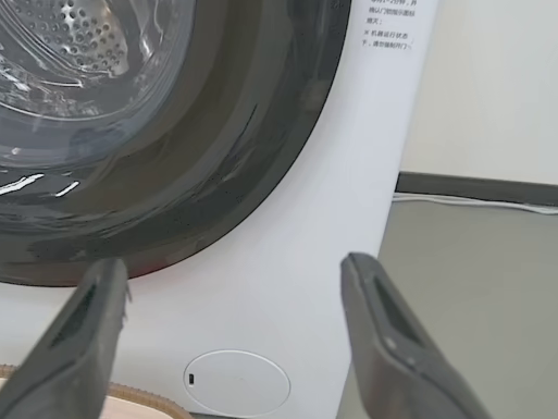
Between the surface at (244, 119) and the surface at (403, 50), what's the distance? In centimetres, please. Reply in plain English.
Answer: About 11.0 cm, straight-line.
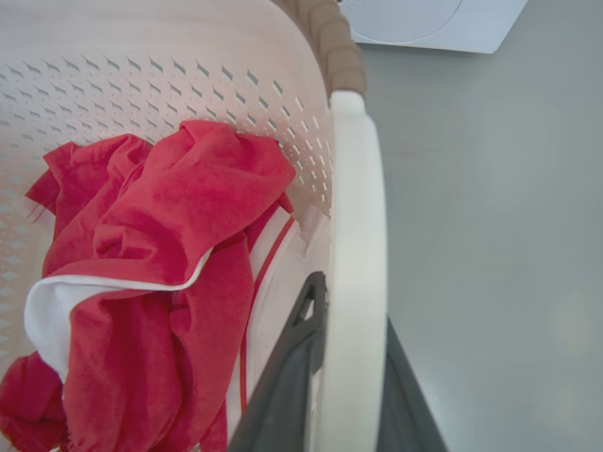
Between the surface at (505, 83) and the surface at (510, 171), what's the distance? In centimetres, please. Reply in plain English.
Answer: About 9.3 cm, straight-line.
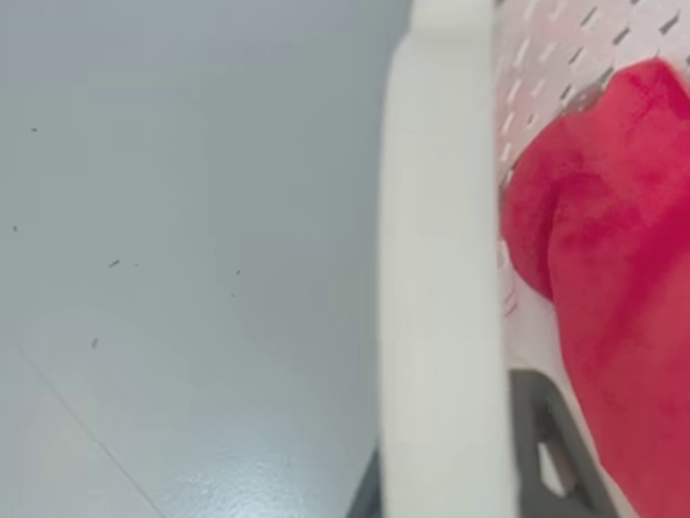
Between the surface at (127, 29) and the surface at (174, 58), what's the distance? In centimetres, please. Reply in plain English.
Answer: About 2.1 cm, straight-line.
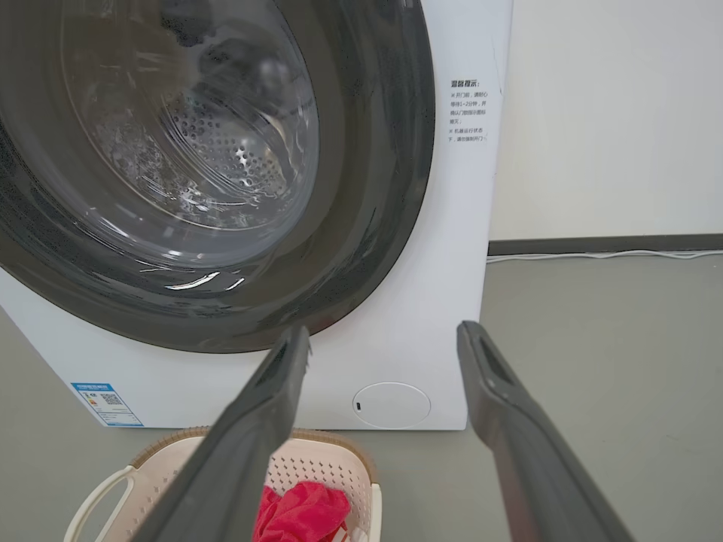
Between the surface at (376, 236) and the surface at (305, 465), what's the distance? In centimetres, please. Reply in plain English.
Answer: About 29.3 cm, straight-line.
